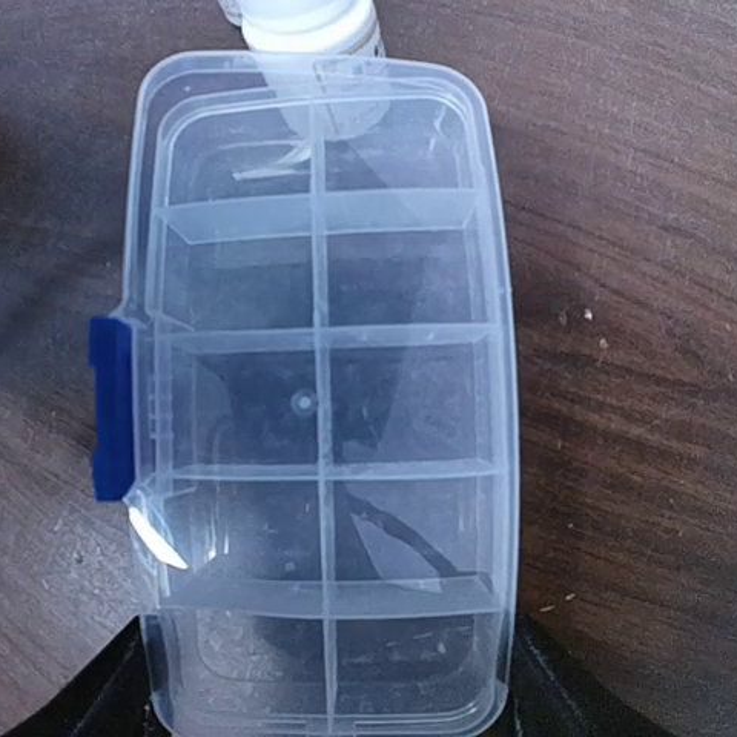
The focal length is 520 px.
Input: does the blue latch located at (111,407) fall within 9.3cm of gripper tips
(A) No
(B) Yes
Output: B
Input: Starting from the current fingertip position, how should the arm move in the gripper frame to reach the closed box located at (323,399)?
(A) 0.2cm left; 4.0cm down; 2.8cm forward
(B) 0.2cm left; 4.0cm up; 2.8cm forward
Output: B
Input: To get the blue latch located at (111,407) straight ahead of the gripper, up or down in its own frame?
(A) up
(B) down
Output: A
